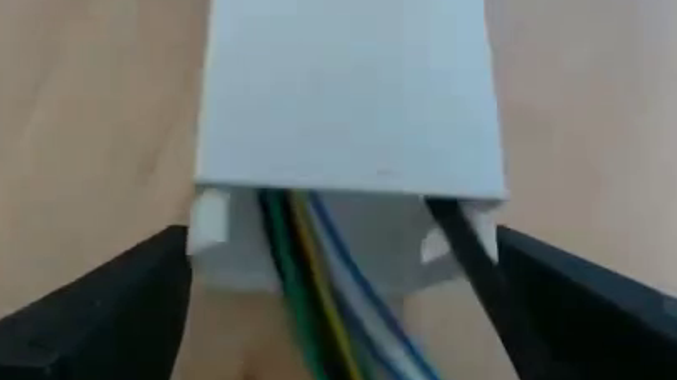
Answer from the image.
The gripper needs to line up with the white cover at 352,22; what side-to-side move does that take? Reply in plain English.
Around 0.3 centimetres to the right.
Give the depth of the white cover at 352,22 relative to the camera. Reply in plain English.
Somewhere near 9.4 centimetres.
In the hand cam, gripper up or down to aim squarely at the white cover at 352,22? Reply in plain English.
Up, as the camera sees it.
